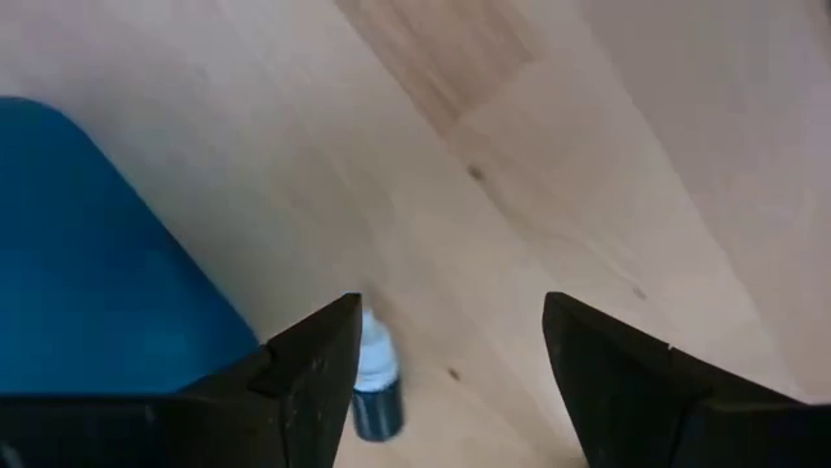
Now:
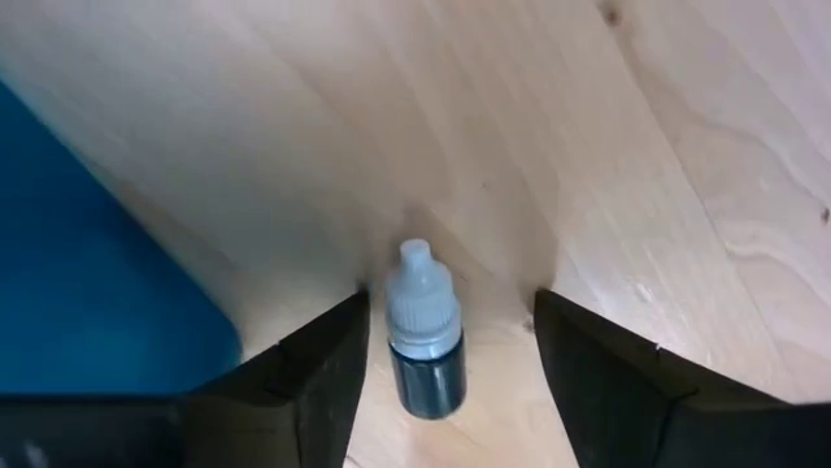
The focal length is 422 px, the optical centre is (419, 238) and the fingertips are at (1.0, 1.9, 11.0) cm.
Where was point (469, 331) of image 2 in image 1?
[406, 376]
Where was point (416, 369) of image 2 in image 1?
[363, 399]
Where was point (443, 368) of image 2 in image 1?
[385, 400]
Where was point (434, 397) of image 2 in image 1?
[377, 424]
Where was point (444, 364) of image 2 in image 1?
[386, 397]
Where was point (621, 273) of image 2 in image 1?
[514, 335]
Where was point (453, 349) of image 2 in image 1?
[394, 385]
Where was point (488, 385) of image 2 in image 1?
[423, 421]
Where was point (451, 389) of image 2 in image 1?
[391, 418]
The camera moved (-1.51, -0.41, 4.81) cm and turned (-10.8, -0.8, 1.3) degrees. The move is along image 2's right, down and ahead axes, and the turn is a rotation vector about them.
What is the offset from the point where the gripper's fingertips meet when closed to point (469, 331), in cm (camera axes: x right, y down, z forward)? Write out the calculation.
Same point in image 1: (406, 376)
Lens distortion: small
Without the rotation = (406, 376) rotated by (10.8, 0.8, -1.3) degrees = (414, 292)
Shift in x = 414 - 469 = -55 px
Pixels from centre = 414 - 419 = -5 px
Depth = (focal length · move right - pixels from centre · move ahead) / shift = (422 · (-1.51) - (-5) · 4.81) / (-55) = (-637.22 - (-24.05)) / (-55) = -613.17 / (-55) = 11.1 cm
Right of the camera = (x - centre x) · depth / focal length = (469 - 419) · 11.1 / 422 = 1.3 cm
Down from the camera = (y - centre y) · depth / focal length = (331 - 238) · 11.1 / 422 = 2.4 cm
Offset = (right, down, depth) - fingertips = (1.3, 2.4, 11.1) - (1.0, 1.9, 11.0) = (0.3, 0.5, 0.1) cm
Would the fingertips close on that exact spot? yes
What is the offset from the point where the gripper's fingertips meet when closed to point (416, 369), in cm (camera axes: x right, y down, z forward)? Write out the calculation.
Same point in image 1: (363, 399)
Lens distortion: small
Without the rotation = (363, 399) rotated by (10.8, 0.8, -1.3) degrees = (374, 314)
Shift in y = 314 - 369 = -55 px
Pixels from centre = 314 - 238 = 76 px
Depth = (focal length · move down - pixels from centre · move ahead) / shift = (422 · (-0.41) - 76 · 4.81) / (-55) = (-173.02 - 365.56) / (-55) = -538.58 / (-55) = 9.8 cm
Right of the camera = (x - centre x) · depth / focal length = (416 - 419) · 9.8 / 422 = -0.1 cm
Down from the camera = (y - centre y) · depth / focal length = (369 - 238) · 9.8 / 422 = 3.0 cm
Offset = (right, down, depth) - fingertips = (-0.1, 3.0, 9.8) - (1.0, 1.9, 11.0) = (-1.1, 1.1, -1.2) cm
Would the fingertips close on that exact spot? yes
